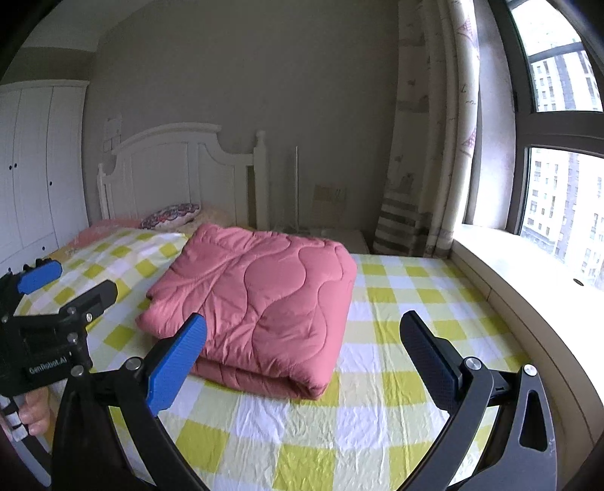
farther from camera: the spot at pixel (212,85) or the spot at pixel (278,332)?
the spot at pixel (212,85)
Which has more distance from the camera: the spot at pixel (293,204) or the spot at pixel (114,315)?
the spot at pixel (293,204)
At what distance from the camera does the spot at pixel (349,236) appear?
about 1288 mm
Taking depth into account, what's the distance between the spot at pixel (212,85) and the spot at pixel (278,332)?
about 1566 mm
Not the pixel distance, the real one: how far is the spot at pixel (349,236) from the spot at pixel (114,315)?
about 1168 mm
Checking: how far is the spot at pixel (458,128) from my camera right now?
about 465 mm
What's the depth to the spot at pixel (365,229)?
about 1345 mm
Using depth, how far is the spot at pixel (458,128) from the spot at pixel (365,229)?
about 906 mm
